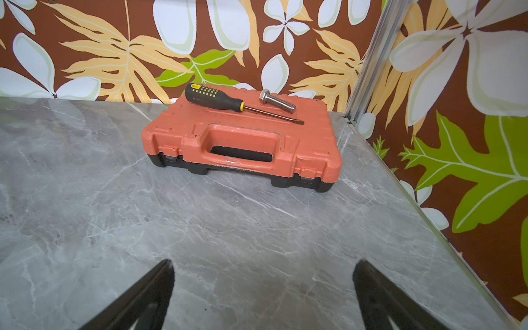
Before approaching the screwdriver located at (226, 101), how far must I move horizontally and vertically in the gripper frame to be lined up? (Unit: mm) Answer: 59 to the left and 42 up
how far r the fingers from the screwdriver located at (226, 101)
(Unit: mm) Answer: 243
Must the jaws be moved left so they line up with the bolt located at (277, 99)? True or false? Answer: false
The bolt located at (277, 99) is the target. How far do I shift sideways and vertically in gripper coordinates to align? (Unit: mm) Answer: 22 to the right and 39 up
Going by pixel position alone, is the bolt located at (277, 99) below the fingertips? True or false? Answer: false
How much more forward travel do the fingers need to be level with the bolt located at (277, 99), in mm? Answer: 264
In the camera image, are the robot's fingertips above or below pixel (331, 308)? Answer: above
